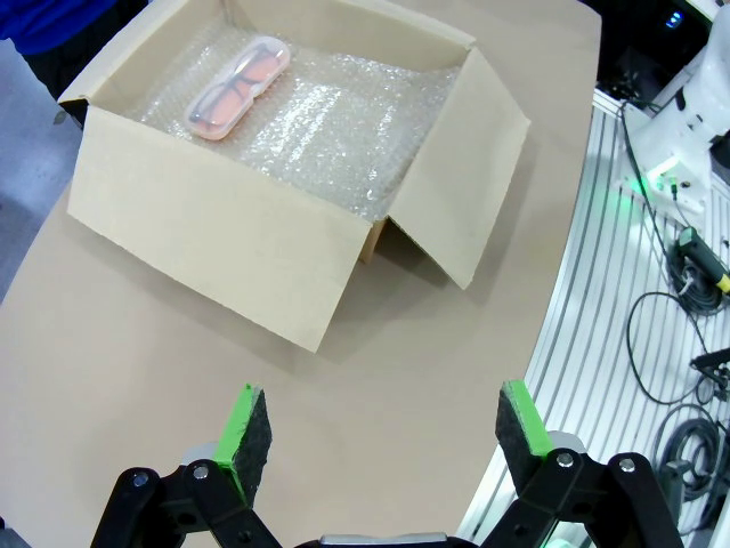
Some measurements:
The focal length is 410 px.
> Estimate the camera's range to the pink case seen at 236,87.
Estimated at 0.447 metres.
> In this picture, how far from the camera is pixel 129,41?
0.382 metres, roughly.
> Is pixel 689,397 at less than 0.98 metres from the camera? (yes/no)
Yes
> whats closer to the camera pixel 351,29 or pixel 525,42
Pixel 351,29 is the nearer one.
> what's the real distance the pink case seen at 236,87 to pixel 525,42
~0.453 metres
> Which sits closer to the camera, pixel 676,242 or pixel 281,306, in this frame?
Pixel 281,306, it seems.
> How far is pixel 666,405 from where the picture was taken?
About 0.554 metres.
